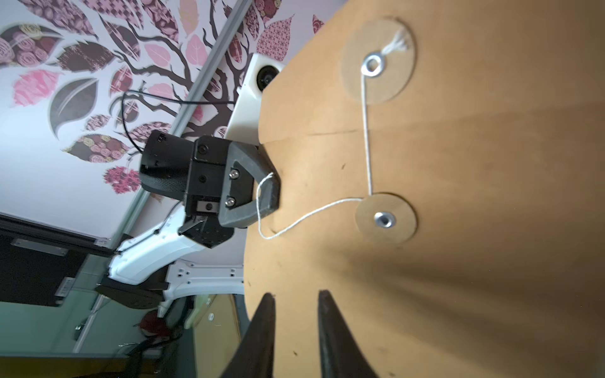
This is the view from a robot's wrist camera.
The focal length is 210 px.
Estimate the distance between the fingertips and the tied disc at pixel (x=377, y=61). In inches, please.
It measures 3.7 inches.

How far away is the free disc at pixel (x=386, y=219) from the hand's fingertips in inches?
It's 2.1 inches.

